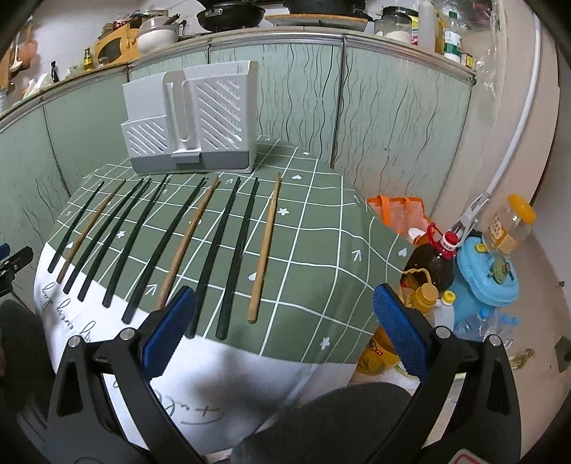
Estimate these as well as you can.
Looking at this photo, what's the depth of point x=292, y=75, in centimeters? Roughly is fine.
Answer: 57 cm
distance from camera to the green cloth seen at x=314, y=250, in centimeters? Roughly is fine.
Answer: 23 cm
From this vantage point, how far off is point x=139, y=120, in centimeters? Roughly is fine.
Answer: 28 cm
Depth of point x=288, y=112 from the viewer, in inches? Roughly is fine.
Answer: 26 in
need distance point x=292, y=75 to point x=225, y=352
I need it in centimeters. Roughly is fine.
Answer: 71 cm
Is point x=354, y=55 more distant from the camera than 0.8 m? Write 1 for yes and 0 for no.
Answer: 0
